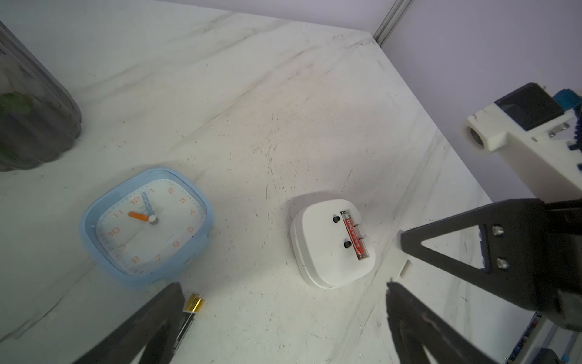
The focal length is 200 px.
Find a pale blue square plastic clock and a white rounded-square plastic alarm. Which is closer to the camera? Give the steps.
Pale blue square plastic clock: at (144, 229), depth ≈ 18.4 cm
White rounded-square plastic alarm: at (334, 255), depth ≈ 22.9 cm
Compare the depths: 18.4 < 22.9
Closer to the camera: pale blue square plastic clock
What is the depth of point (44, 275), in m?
0.17
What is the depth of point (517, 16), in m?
0.42
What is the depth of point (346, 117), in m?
0.41
